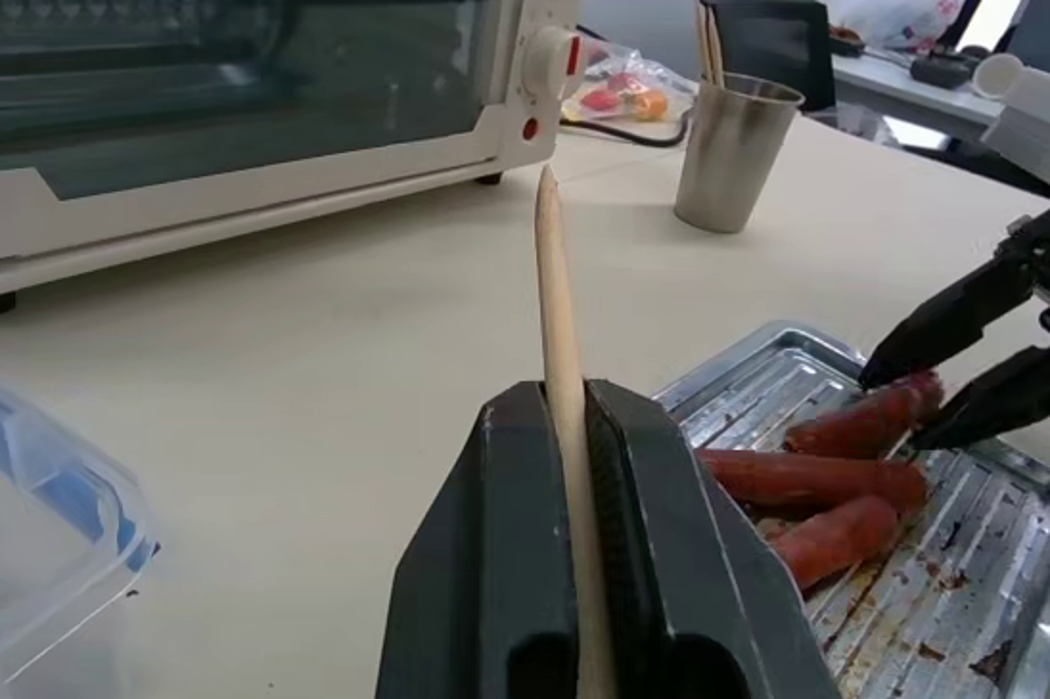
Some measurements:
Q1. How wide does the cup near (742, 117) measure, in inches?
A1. 2.1 inches

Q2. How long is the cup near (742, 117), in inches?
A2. 4.1 inches

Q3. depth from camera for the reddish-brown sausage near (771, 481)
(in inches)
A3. 10.2 inches

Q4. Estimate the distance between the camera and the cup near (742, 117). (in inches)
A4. 18.4 inches

